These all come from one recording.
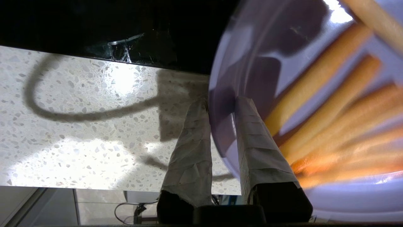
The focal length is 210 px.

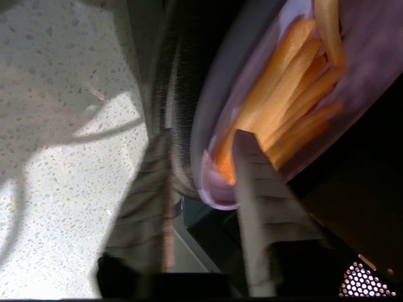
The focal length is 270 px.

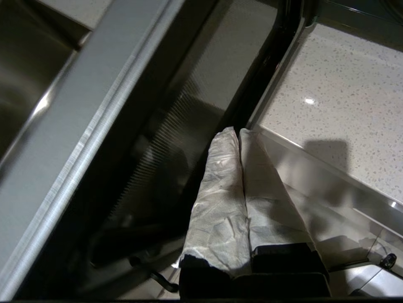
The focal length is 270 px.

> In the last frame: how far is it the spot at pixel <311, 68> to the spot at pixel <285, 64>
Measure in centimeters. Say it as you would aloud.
three centimetres
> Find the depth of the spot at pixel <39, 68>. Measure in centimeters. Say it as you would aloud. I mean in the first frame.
eleven centimetres
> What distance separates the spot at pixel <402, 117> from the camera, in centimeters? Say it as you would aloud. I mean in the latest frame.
thirty-three centimetres
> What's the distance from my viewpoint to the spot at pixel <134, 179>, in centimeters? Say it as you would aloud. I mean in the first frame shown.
fifteen centimetres
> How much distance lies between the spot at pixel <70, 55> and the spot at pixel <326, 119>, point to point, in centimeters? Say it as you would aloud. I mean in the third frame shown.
fifty-nine centimetres
